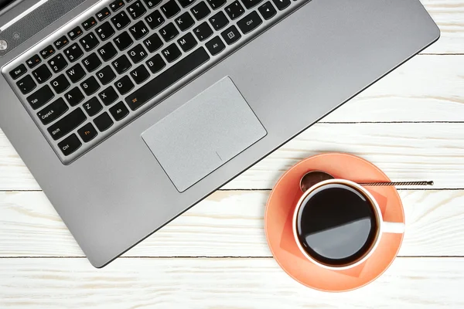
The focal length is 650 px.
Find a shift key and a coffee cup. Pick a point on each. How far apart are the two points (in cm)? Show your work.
Shift key: at (66, 123), depth ~ 63.0 cm
Coffee cup: at (339, 224), depth ~ 64.3 cm
Difference in the image plane ~ 28.6 cm
Depth difference = 64.3 - 63.0 = 1.3 cm
Total distance = sqrt(difference in the image plane**2 + depth difference**2) = sqrt(28.6**2 + 1.3**2) = 28.6 cm
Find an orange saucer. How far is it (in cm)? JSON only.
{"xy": [284, 218], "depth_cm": 67.7}
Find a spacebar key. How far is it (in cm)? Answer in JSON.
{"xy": [167, 78], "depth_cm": 63.7}
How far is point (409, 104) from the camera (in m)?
0.703
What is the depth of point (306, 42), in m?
0.641
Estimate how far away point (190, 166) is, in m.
0.638
